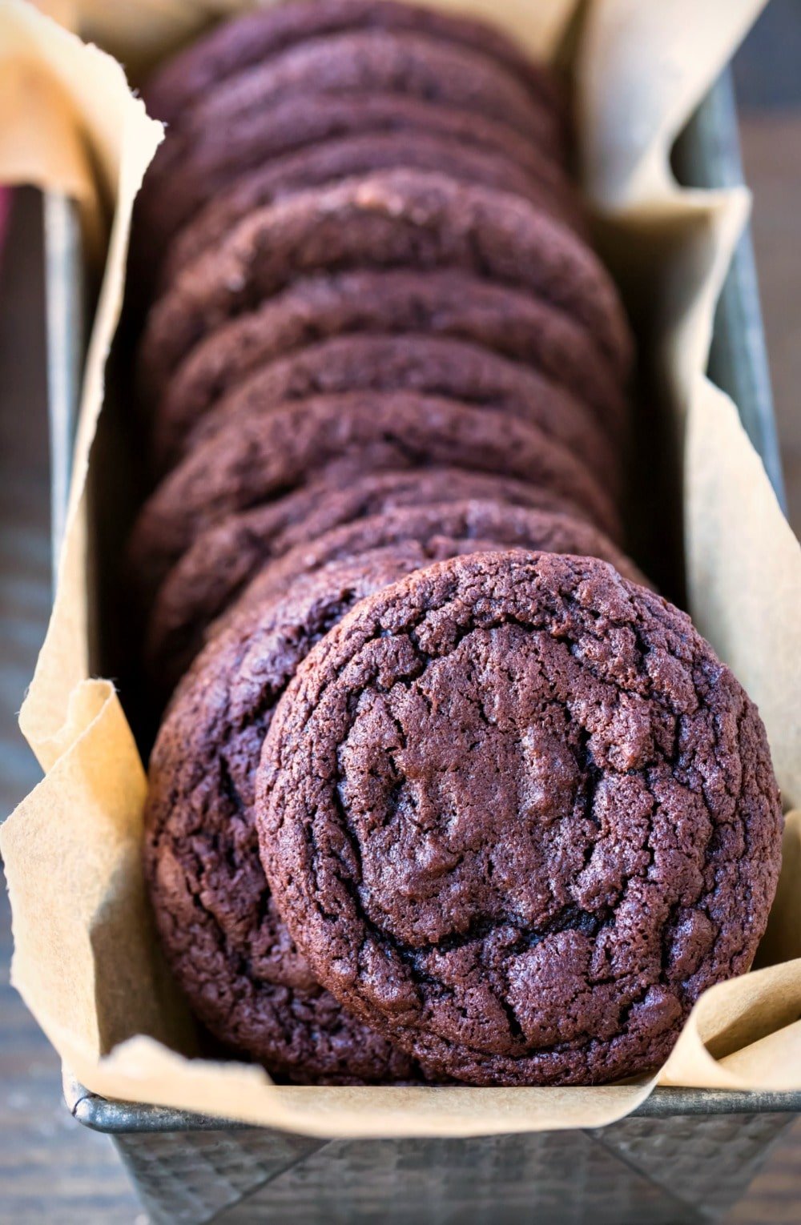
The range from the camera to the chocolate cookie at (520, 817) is 28 cm.
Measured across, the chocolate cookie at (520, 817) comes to 7 cm.
